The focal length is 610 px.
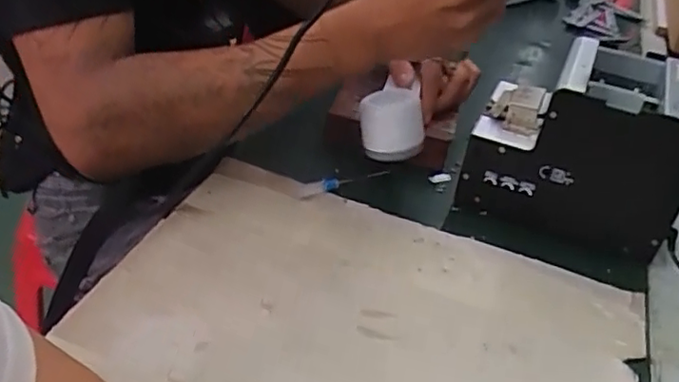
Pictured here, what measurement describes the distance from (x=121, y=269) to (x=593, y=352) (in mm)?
365

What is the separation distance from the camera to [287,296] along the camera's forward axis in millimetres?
478

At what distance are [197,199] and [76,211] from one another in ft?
0.78

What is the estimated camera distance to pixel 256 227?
53.8 centimetres

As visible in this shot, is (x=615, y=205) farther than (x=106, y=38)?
Yes

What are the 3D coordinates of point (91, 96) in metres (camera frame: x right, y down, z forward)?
(-0.197, -0.075, 0.483)

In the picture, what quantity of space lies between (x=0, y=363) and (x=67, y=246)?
49.1cm

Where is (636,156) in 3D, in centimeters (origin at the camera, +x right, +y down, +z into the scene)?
(23.9, -2.8, 49.9)

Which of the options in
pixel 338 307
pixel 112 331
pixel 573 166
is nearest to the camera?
pixel 112 331

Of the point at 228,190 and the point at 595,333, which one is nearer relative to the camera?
the point at 595,333

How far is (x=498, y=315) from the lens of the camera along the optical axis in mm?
501

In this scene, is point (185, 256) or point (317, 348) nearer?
point (317, 348)

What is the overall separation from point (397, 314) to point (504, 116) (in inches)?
8.84

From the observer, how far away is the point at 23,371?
0.26m

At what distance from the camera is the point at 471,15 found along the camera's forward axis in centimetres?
48.1

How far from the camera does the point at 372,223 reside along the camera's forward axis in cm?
56.6

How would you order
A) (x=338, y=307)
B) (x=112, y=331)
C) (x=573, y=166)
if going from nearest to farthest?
(x=112, y=331) → (x=338, y=307) → (x=573, y=166)

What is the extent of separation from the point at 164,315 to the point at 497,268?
0.28m

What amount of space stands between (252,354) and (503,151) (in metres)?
0.28

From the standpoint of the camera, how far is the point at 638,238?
53.7cm

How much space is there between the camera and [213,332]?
0.44 metres

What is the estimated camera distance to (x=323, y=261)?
51.5cm

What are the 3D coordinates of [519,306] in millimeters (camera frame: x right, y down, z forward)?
(147, 95, 507)
